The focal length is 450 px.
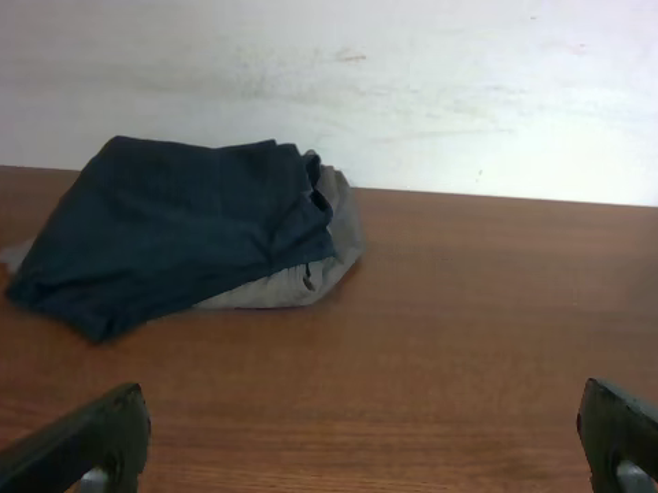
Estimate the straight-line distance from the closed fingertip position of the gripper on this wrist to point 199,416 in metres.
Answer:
0.234

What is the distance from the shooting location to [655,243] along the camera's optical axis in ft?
1.643

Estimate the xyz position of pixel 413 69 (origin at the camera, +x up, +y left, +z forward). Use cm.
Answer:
(21.6, -10.3, 53.5)

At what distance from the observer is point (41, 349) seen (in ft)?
1.143

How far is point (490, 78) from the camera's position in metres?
0.530

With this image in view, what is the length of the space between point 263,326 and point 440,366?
0.147 m

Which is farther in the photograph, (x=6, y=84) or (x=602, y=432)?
(x=6, y=84)

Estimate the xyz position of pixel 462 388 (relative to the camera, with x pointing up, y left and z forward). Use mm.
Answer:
(-103, -98, 316)

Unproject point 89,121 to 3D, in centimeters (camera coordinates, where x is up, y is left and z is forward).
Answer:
(16.6, 31.4, 61.4)

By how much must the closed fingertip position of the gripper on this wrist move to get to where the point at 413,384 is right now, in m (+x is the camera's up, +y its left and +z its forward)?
(-0.067, -0.055, 0.226)

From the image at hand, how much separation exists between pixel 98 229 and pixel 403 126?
1.212ft

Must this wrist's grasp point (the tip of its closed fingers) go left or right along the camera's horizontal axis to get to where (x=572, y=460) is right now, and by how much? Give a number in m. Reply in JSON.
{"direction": "right", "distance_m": 0.145}

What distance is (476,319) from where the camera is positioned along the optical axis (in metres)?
0.382

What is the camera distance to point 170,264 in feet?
1.229

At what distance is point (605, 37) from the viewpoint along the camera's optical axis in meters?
0.492

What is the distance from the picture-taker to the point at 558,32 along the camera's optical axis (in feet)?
1.626

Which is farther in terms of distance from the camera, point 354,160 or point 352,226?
point 354,160

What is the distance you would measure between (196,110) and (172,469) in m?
0.453

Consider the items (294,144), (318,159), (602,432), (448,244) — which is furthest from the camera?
(294,144)

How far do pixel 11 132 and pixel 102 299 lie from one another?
425 millimetres

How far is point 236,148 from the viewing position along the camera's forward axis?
0.572m

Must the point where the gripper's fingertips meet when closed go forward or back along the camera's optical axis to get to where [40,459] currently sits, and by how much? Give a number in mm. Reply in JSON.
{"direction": "back", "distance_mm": 27}

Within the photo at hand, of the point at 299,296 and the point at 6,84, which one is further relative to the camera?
the point at 6,84

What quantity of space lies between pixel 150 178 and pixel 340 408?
331 mm

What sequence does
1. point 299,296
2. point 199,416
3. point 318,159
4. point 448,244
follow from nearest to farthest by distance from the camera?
1. point 199,416
2. point 299,296
3. point 448,244
4. point 318,159

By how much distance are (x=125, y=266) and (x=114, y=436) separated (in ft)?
1.013

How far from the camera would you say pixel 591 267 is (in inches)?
17.93
